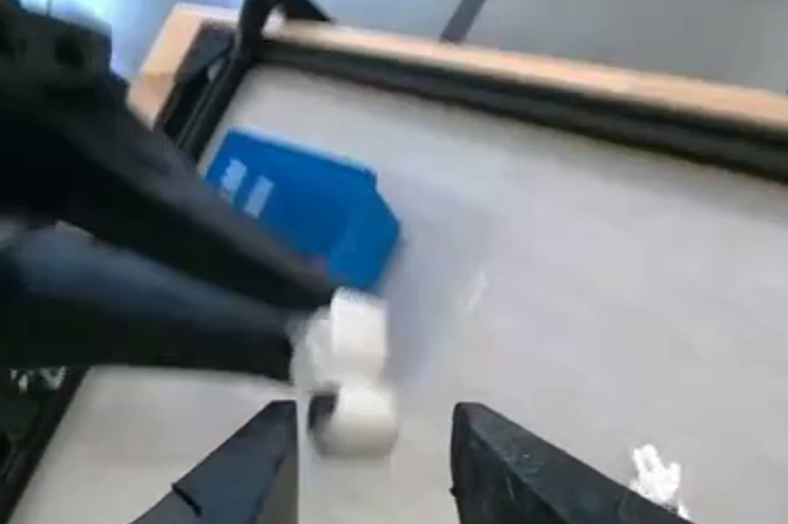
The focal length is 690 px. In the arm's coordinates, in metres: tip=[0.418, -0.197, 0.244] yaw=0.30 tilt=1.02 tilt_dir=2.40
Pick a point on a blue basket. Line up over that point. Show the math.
Blue basket: pixel (304, 192)
Where the gripper would land: (392, 443)
Offset right in the picture ≈ -0.202 m
Offset up in the picture ≈ 0.271 m
Picture right, in the arm's axes = (cos(yaw), sin(yaw)) = (cos(0.30), sin(0.30)) = (0.955, 0.296)
Picture up, in the arm's axes = (-sin(yaw), cos(yaw)) = (-0.296, 0.955)
Move = offset right · picture right + offset up · picture up = -0.202 · (0.955, 0.296) + 0.271 · (-0.296, 0.955) = (-0.273, 0.199) m
Target = tip + move = (0.418, -0.197) + (-0.273, 0.199) = (0.145, 0.002) m
Length of the move = √((-0.273)² + 0.199²) = 0.338 m
Lined up before the move (within 0.02 m)? 0.338 ≥ 0.02, so no
